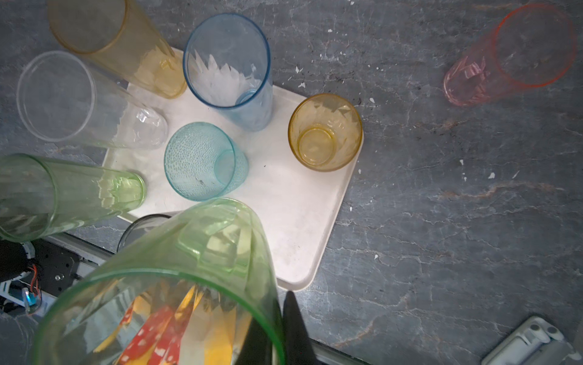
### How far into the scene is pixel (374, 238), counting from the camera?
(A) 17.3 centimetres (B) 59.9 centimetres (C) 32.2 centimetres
(C)

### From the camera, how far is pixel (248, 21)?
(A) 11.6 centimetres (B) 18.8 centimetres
(B)

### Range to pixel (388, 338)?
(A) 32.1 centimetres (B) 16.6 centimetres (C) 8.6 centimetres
(A)

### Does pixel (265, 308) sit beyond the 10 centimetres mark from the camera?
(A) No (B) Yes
(A)

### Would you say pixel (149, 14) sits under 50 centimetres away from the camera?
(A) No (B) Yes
(B)

